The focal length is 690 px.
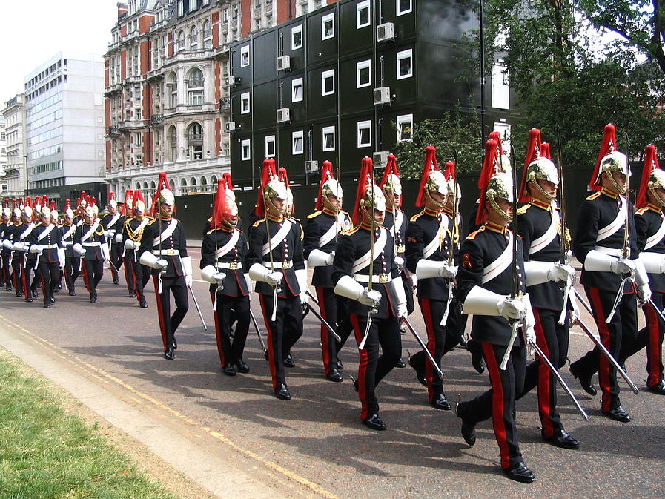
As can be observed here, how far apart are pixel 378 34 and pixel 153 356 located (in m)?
28.9

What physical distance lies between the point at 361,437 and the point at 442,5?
105ft

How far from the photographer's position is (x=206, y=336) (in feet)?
33.7

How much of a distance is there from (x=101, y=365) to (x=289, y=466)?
166 inches

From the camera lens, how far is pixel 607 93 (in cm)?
2315

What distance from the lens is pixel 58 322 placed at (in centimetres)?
1194

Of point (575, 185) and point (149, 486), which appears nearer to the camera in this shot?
point (149, 486)

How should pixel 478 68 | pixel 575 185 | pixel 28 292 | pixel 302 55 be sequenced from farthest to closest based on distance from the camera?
pixel 302 55 → pixel 478 68 → pixel 575 185 → pixel 28 292

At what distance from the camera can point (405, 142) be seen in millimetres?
28639

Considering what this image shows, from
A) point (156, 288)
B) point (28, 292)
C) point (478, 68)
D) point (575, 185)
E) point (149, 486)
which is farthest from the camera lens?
point (478, 68)

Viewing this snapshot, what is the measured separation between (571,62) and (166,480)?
24.0m

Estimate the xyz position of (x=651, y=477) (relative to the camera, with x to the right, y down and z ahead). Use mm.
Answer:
(2148, 1534, 4616)

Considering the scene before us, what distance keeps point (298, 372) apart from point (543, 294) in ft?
11.1

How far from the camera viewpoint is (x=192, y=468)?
469 centimetres

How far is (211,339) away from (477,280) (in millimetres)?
6041

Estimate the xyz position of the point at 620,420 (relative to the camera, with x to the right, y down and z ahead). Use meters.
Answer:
(2.44, 1.45, 5.81)

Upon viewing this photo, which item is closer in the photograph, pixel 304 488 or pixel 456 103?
pixel 304 488

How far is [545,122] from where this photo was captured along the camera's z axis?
24308 mm

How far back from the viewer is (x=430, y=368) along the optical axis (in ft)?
21.0

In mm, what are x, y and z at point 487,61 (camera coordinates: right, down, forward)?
(7063, -8550, 31231)

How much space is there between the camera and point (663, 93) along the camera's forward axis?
23.7 metres

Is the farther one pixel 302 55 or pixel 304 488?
pixel 302 55

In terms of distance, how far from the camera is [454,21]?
34.6 meters
